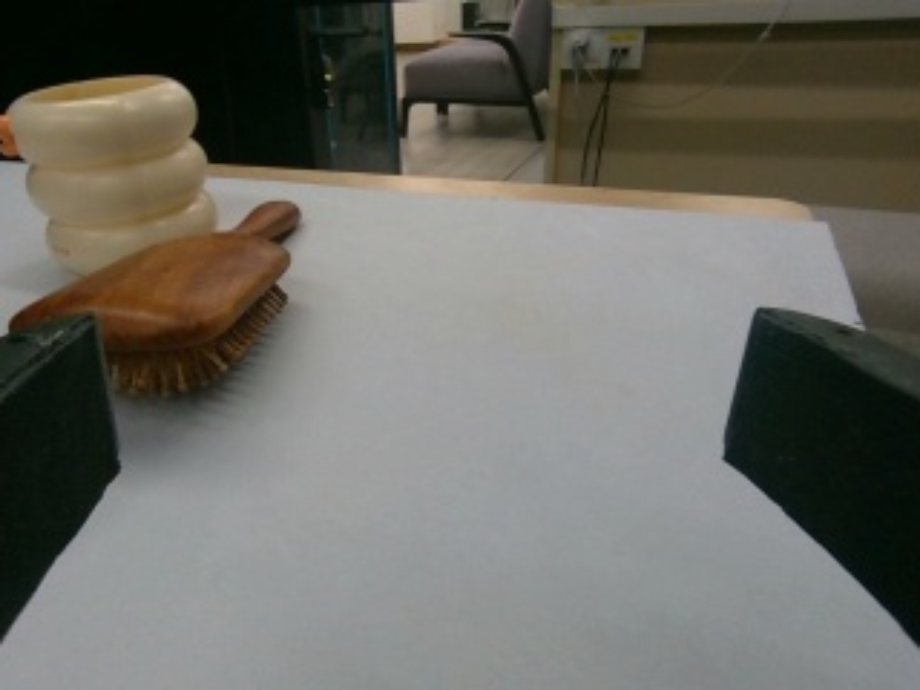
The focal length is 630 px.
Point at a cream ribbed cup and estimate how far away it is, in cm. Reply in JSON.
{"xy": [113, 168], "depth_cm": 34.4}
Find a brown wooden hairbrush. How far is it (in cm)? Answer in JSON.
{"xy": [171, 297], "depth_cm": 22.5}
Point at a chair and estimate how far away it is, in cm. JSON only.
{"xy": [487, 67], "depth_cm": 338.4}
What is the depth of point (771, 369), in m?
0.084
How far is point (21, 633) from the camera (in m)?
0.167
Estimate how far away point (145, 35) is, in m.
1.241
